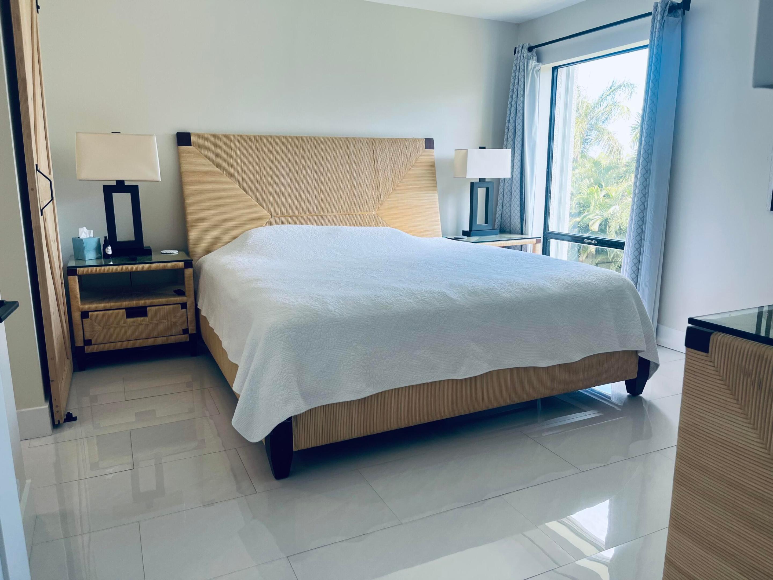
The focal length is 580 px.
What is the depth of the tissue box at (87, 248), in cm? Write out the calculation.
Endpoints: (73, 248), (101, 248)
Actual size ≈ 18.2 cm
Apparent size = 101 − 73 = 28 px
Distance from the camera = focal length × actual size ÷ apparent size = 580 × 18.2 ÷ 28 = 377.0 cm
